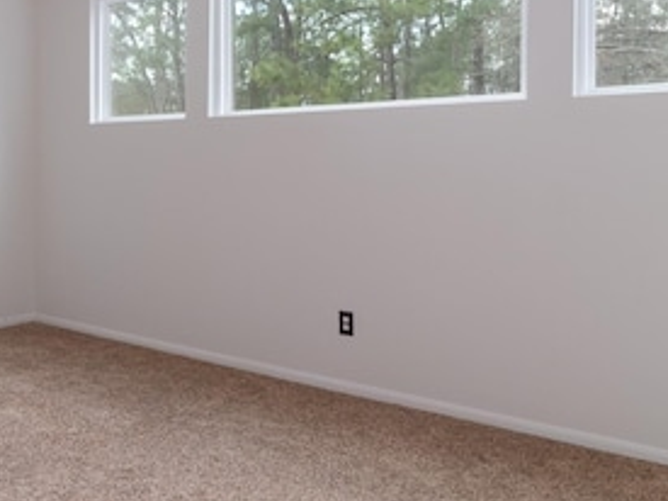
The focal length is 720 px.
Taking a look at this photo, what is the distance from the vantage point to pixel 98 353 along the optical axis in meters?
4.04

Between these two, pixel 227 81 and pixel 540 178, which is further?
pixel 227 81

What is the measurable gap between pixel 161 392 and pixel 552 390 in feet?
5.48

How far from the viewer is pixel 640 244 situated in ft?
9.60

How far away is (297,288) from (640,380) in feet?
4.86

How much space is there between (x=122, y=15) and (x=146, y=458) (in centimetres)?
291

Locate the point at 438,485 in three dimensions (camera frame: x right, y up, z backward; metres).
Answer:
(0.31, -0.77, -2.61)

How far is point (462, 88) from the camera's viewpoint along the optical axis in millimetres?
3309

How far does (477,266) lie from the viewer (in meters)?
3.23

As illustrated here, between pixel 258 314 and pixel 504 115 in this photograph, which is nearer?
pixel 504 115

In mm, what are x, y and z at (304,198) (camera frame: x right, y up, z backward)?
(-163, 264, -3610)

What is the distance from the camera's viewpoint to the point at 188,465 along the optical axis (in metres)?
2.60

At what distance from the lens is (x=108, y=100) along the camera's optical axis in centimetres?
445

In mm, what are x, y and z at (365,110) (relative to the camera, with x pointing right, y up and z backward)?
(126, 656, -3421)

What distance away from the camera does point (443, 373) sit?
3356 mm

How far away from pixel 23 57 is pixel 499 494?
3890 mm

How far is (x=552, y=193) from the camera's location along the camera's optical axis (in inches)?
120

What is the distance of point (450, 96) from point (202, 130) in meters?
1.35

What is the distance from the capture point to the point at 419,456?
112 inches

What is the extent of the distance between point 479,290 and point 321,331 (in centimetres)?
81
